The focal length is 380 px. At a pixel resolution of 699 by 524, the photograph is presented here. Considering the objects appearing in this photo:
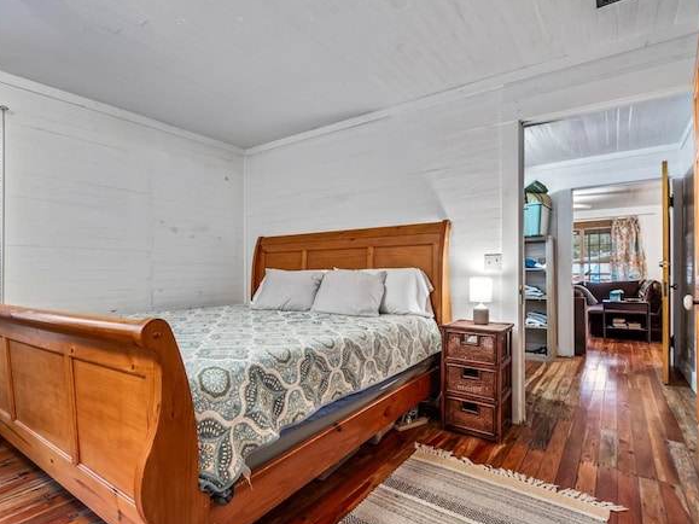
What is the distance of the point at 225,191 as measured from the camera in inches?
166

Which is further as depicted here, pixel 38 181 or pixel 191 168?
pixel 191 168

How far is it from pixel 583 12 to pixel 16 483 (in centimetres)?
384

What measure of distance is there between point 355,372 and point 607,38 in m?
2.49

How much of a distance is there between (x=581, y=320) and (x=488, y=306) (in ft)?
9.13

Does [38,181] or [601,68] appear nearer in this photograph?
[601,68]

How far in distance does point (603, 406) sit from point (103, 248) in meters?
4.21

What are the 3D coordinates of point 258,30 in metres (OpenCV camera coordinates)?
(-0.52, -1.34, 2.25)

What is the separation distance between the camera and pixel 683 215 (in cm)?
377

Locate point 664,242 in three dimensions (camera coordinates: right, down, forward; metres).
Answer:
(2.98, -0.19, 3.56)

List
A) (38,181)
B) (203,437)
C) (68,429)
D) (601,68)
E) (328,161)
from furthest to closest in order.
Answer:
1. (328,161)
2. (38,181)
3. (601,68)
4. (68,429)
5. (203,437)

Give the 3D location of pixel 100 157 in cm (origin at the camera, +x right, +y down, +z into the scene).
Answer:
(-206, -87, 324)

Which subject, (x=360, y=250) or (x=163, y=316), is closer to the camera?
(x=163, y=316)

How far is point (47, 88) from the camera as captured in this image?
9.66 ft

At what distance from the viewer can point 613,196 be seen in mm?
6896

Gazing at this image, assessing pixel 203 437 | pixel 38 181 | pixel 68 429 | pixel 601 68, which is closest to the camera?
pixel 203 437

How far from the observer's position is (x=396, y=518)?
1.62 meters

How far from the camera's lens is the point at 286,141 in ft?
13.3

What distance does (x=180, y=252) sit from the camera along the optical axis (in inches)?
149

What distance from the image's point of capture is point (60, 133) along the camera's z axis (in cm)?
303

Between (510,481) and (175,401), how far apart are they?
168cm

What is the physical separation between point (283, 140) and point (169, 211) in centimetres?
134

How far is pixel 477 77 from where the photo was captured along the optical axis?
110 inches
